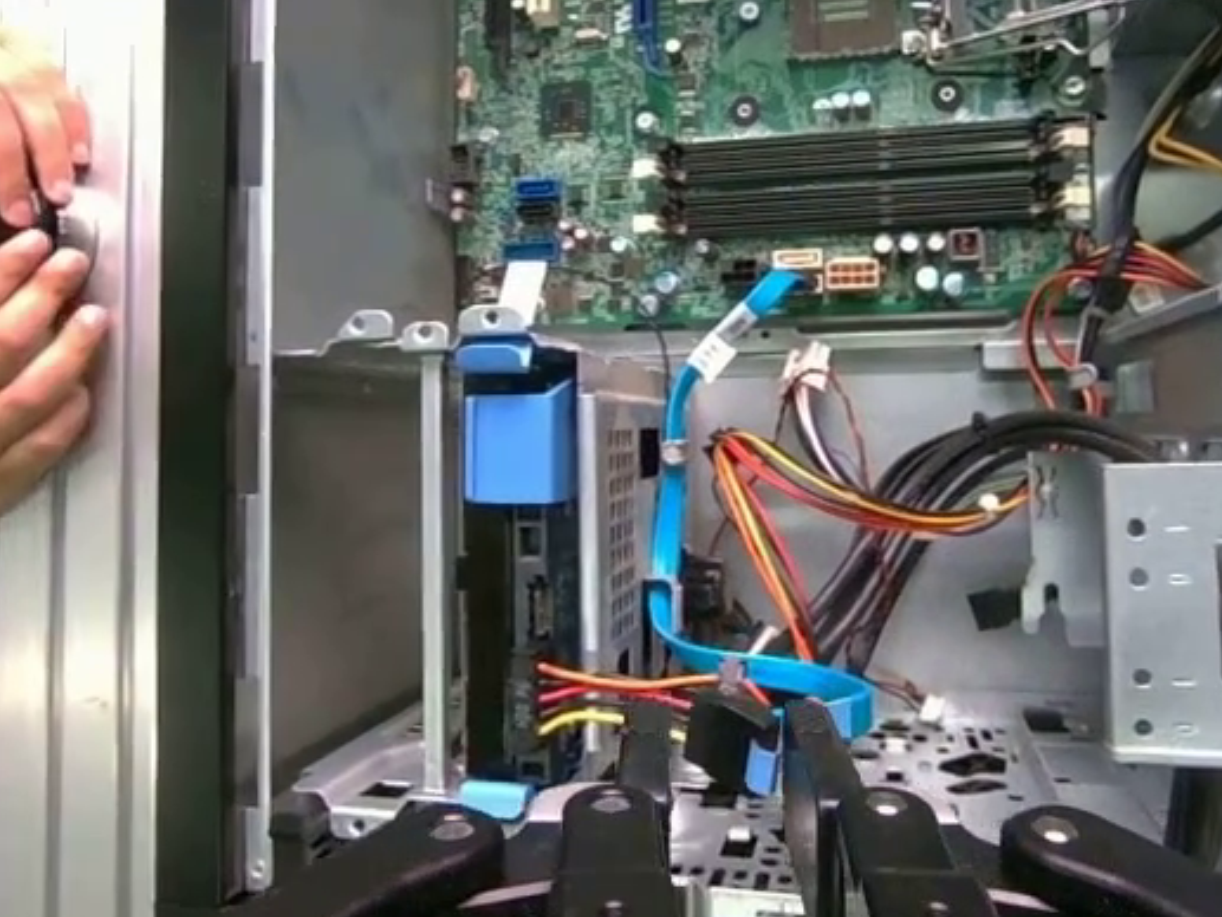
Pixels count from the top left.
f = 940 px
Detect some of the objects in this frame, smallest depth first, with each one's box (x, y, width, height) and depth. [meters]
1. black cable bundle: [808, 411, 350, 263]; 0.291 m
2. white cable connector: [780, 340, 52, 52]; 0.347 m

